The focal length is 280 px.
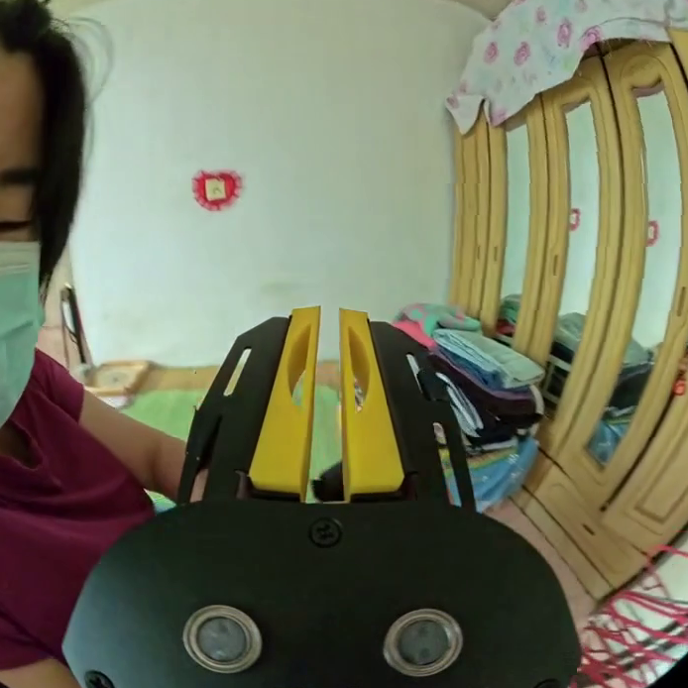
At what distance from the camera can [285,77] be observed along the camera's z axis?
1443 millimetres

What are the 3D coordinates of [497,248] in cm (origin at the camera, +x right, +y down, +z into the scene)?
(108.1, -64.2, 173.1)

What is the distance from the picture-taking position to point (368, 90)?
1.590 m

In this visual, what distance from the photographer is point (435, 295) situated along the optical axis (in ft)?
7.879

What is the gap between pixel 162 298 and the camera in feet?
6.215

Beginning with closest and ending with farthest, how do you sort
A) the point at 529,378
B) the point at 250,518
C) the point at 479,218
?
1. the point at 250,518
2. the point at 529,378
3. the point at 479,218

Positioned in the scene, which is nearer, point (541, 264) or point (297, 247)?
point (541, 264)

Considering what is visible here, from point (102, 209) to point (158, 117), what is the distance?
841 millimetres

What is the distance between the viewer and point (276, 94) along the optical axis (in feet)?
4.891

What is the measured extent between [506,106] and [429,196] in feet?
3.121

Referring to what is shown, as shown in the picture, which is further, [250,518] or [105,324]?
[105,324]

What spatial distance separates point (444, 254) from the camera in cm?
226.9

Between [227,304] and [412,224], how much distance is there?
161.1 centimetres

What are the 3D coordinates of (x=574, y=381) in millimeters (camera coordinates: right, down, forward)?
(1321, 242, 1302)

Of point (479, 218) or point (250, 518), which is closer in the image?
point (250, 518)

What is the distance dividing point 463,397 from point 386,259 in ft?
4.225

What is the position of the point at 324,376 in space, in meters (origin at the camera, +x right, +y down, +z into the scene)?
(-0.142, 0.238, 2.064)

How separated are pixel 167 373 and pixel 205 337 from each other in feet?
1.482

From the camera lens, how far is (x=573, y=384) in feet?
4.305

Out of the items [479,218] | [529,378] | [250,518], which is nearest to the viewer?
[250,518]

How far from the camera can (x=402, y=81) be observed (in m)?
1.585

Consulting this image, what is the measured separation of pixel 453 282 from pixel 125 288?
2.755 meters

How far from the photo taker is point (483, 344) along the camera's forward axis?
1488 millimetres
